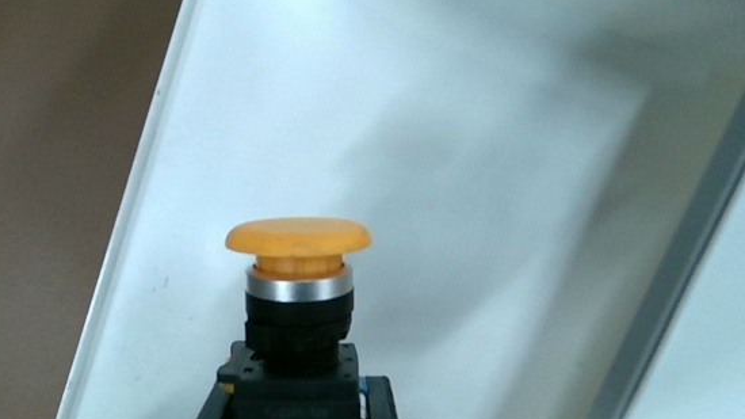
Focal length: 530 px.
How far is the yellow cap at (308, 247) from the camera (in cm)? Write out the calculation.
Physical size ≈ 3.6 cm
Opposite edges: (233, 250), (367, 245)
Size in pixels = √((367 − 233)² + (250 − 245)²) = 134 px
Distance from the camera = focal length × physical size ÷ size in pixels = 530 × 3.6 ÷ 134 = 14.2 cm
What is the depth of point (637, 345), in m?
0.14
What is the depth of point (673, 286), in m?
0.14
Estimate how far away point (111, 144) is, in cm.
40.9
